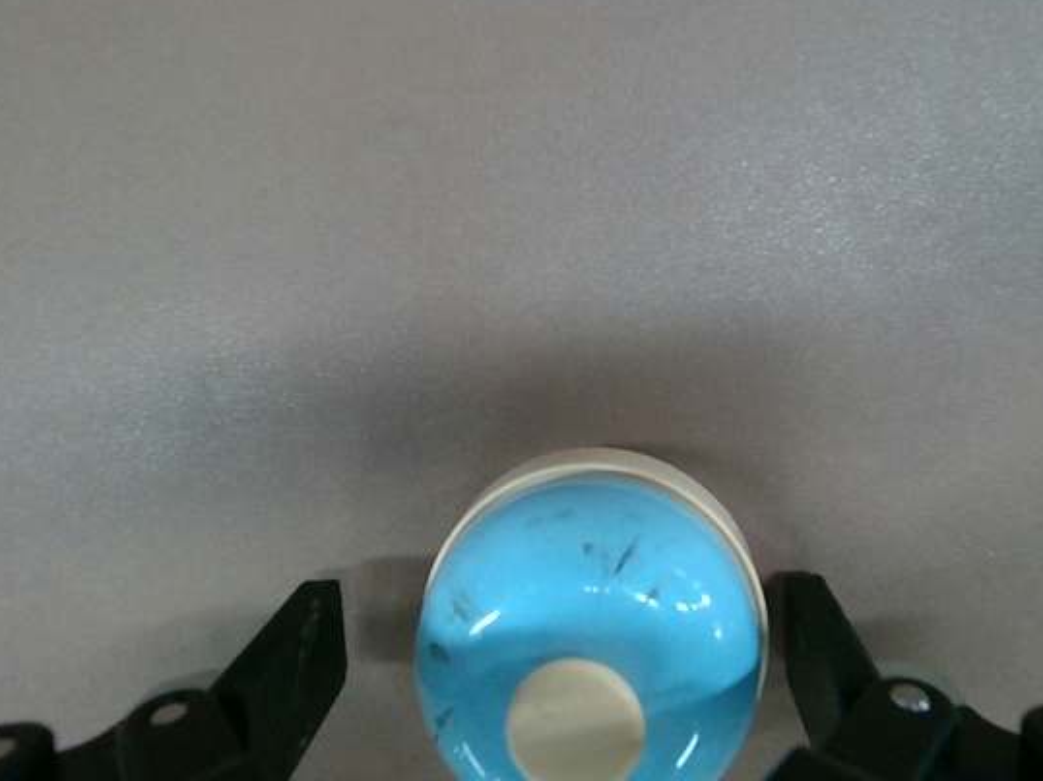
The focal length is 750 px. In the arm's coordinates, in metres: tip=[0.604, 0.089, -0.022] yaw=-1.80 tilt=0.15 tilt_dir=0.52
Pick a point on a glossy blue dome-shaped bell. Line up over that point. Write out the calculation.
Glossy blue dome-shaped bell: pixel (592, 624)
Where the gripper would land: (563, 591)
Offset right in the picture: about 0.013 m
Offset up in the picture: about 0.015 m (measured parallel to the ground, though from here the point appears below the landing spot)
Picture right, in the arm's axes = (cos(yaw), sin(yaw)) = (cos(-1.80), sin(-1.80)) = (-0.227, -0.974)
Picture up, in the arm's axes = (-sin(yaw), cos(yaw)) = (0.974, -0.227)
Move = offset right * picture right + offset up * picture up = 0.013 * (-0.227, -0.974) + 0.015 * (0.974, -0.227) = (0.012, -0.016) m
Target = tip + move = (0.604, 0.089) + (0.012, -0.016) = (0.616, 0.073) m
Length of the move = sqrt(0.012^2 + (-0.016)^2) = 0.02000 m
Lined up to begin with (within 0.02 m)? 0.02000 >= 0.02, so no
